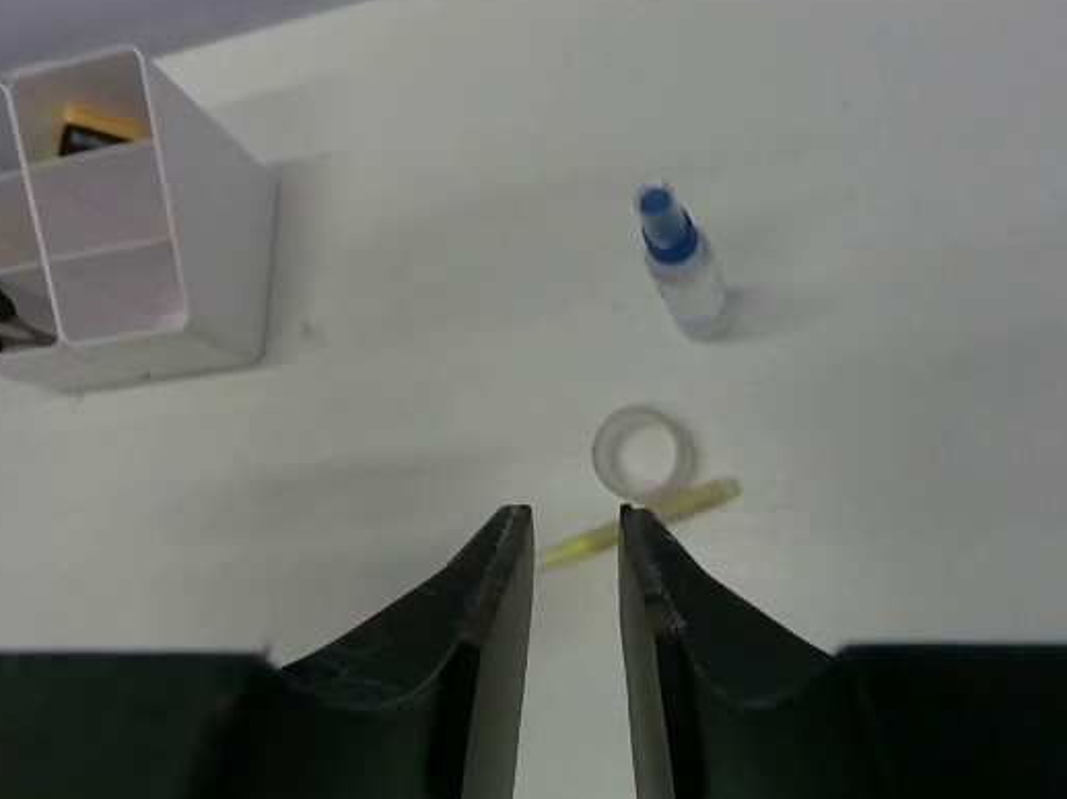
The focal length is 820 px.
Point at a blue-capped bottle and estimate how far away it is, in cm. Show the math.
Position in the image: (680, 266)
Opposite edges: (649, 273), (712, 247)
Apparent size = √((712 - 649)² + (273 - 247)²) = 68 px
Actual size ≈ 3.0 cm
Distance = focal length × actual size / apparent size = 820 × 3.0 / 68 = 36.2 cm
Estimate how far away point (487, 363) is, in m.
0.480
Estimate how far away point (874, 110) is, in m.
0.446
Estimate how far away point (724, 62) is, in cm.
48.3
